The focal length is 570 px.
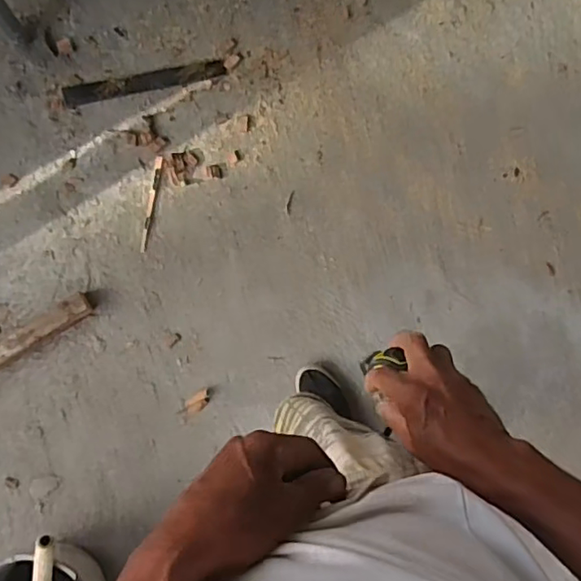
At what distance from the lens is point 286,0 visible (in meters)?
1.44

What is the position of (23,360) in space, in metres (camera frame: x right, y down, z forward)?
(-0.606, 0.158, 1.301)

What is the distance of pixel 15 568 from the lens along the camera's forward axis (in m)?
1.18

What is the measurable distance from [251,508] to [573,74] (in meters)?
1.48

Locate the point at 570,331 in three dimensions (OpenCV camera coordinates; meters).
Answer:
(0.669, 0.098, 1.373)

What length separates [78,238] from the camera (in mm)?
1346

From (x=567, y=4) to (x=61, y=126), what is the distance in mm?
1308

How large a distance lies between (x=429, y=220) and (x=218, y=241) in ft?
1.67

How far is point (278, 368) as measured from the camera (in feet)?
4.41

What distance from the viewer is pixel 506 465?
0.44 metres

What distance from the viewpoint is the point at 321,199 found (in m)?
1.38

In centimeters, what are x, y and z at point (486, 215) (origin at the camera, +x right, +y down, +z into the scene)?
(47.9, -18.4, 140.3)

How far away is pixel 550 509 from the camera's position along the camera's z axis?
16.11 inches

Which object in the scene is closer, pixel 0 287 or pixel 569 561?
pixel 569 561

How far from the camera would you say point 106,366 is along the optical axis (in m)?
1.32

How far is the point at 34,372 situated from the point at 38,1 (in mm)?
902

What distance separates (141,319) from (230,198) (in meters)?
0.35

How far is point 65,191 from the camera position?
1.36 meters

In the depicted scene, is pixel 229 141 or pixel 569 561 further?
pixel 229 141

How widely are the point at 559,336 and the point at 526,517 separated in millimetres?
1059

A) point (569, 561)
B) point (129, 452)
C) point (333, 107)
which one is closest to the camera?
point (569, 561)

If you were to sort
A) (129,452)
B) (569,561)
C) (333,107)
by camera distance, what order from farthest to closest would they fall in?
(333,107), (129,452), (569,561)
